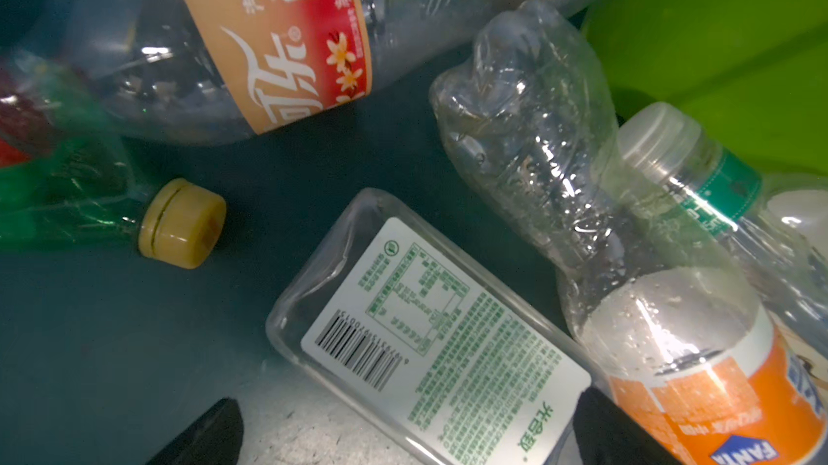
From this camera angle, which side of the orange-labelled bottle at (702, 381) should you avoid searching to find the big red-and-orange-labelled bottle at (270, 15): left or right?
right

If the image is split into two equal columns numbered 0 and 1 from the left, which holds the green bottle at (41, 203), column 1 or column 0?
column 0

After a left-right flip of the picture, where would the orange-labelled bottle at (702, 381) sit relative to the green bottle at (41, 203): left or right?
left

